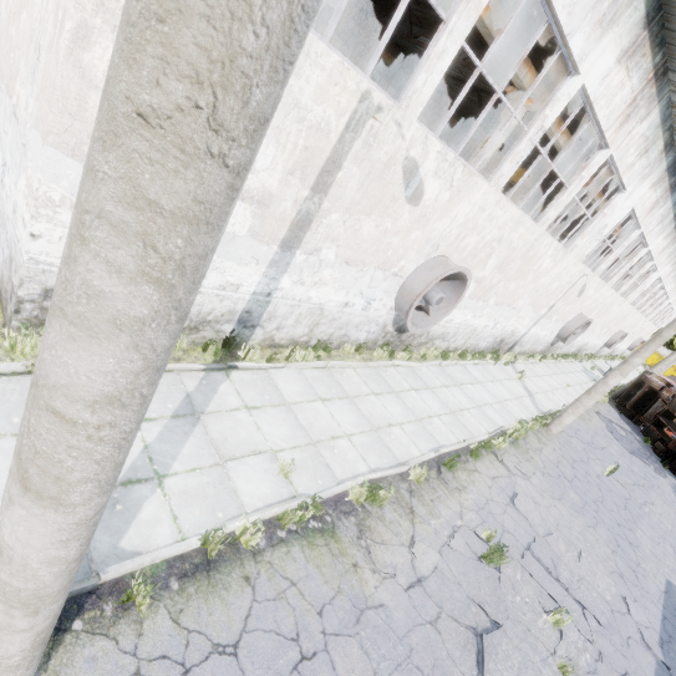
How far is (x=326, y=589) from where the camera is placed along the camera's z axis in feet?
17.3

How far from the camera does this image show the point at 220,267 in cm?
692

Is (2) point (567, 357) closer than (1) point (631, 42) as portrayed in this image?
No

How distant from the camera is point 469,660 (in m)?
5.62

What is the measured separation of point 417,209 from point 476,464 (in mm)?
6491

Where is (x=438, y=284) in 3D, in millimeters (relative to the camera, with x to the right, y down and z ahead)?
(2991, -1567, 12154)

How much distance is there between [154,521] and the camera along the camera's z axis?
4735 millimetres

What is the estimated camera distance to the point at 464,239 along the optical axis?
36.0 ft

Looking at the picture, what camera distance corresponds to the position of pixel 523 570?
7.86 metres

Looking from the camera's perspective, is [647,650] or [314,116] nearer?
[314,116]

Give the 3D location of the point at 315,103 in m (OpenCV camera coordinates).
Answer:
(-0.34, -3.38, 5.96)

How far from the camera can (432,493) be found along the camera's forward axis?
829 cm

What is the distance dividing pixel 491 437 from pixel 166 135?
1275 centimetres

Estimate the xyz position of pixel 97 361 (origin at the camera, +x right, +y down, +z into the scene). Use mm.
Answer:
(-739, 75, 1192)

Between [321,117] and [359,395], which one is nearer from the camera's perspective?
[321,117]

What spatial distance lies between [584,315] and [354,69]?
23357 millimetres

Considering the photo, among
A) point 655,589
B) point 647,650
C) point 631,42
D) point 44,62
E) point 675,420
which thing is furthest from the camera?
point 675,420

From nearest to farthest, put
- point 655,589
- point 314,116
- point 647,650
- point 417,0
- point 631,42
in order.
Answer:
point 314,116 < point 647,650 < point 631,42 < point 655,589 < point 417,0

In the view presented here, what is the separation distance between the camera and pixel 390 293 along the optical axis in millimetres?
10668

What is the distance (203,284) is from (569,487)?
484 inches

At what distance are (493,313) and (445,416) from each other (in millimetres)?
6395

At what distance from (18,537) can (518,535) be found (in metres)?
9.65

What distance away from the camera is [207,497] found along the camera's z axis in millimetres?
5376
